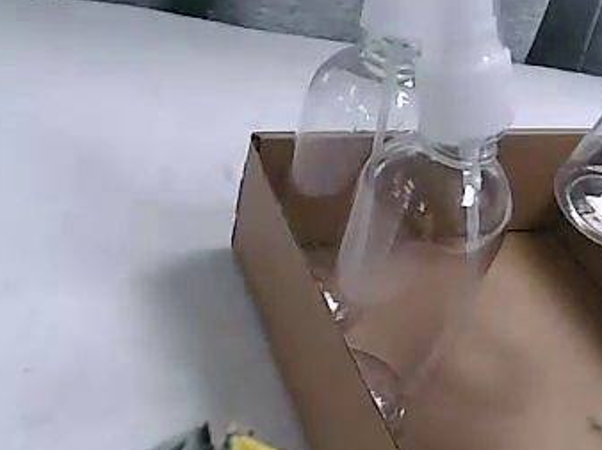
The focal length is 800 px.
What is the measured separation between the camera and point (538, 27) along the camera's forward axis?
1.812 feet

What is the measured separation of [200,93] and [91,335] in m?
0.172

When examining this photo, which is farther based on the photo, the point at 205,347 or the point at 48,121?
the point at 48,121

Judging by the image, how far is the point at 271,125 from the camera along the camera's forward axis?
1.309 feet

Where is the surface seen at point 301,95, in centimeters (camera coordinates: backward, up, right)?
(-42.6, 6.8, 0.0)

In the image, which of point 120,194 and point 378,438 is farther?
point 120,194

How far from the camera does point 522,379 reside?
0.977 feet

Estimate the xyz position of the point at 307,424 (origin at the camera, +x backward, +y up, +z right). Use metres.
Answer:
(-0.252, -0.063, 0.002)

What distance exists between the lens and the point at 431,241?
0.218 metres

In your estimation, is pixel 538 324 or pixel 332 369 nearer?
pixel 332 369

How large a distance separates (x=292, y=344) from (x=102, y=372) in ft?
0.207

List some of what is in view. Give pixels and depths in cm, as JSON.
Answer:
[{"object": "box", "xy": [540, 385], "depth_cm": 29.7}]

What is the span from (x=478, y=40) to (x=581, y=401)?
16.2 centimetres

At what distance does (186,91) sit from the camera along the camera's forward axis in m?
0.405

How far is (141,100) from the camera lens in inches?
15.36

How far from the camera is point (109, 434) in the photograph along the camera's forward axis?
24.1 centimetres

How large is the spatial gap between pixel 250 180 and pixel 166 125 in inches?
4.06

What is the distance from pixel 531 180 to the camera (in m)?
0.350
